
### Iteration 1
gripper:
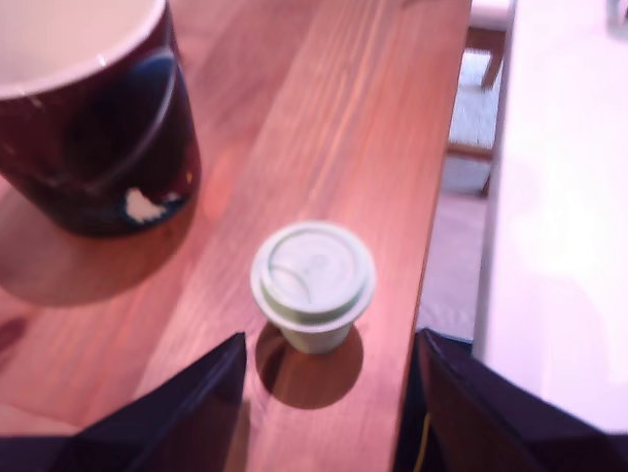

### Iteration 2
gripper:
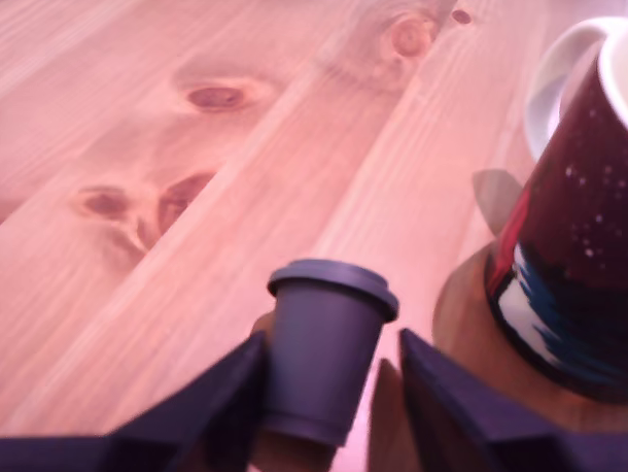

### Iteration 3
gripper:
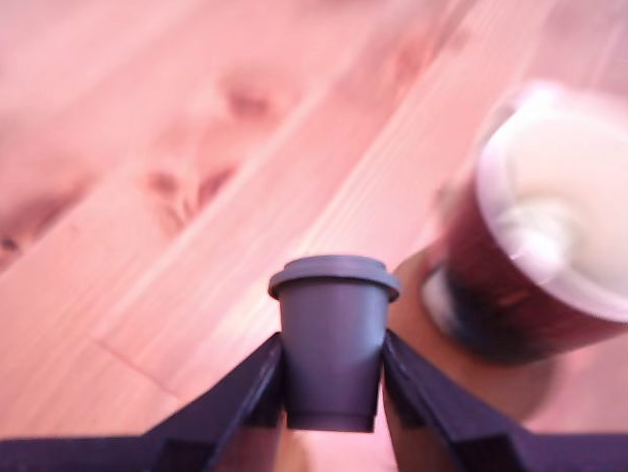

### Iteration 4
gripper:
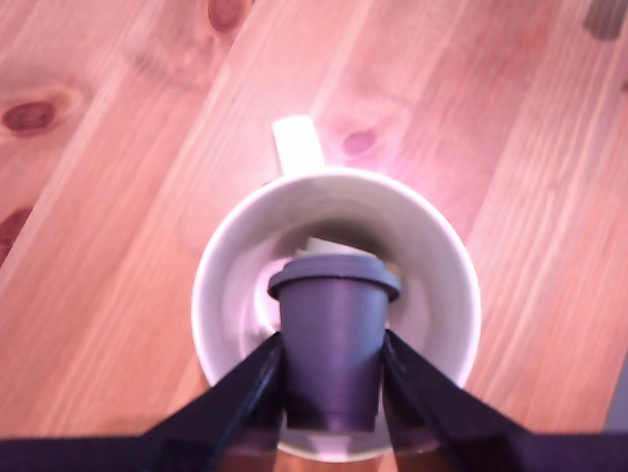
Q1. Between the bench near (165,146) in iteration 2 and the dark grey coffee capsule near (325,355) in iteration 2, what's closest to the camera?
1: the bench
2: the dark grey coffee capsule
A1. 2

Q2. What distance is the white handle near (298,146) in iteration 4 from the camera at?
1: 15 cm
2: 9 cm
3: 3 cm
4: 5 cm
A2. 1

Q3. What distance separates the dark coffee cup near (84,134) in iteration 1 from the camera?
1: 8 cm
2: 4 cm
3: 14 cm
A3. 3

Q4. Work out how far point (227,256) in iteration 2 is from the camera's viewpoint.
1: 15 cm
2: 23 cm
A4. 1

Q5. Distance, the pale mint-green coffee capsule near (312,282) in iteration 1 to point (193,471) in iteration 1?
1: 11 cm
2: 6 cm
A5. 2

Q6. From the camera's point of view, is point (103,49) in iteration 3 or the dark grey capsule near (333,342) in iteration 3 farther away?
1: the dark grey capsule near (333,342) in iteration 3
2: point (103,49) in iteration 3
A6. 2

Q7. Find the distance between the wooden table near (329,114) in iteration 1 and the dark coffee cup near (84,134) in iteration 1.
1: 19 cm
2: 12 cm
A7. 2

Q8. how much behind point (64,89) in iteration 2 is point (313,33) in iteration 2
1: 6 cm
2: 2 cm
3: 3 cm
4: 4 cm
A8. 4

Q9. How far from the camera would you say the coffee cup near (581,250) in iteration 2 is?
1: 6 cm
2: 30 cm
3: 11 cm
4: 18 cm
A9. 3

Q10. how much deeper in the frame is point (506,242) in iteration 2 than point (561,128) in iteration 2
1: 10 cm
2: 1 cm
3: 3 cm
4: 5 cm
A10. 3

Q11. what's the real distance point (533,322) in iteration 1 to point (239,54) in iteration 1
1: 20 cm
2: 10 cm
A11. 1

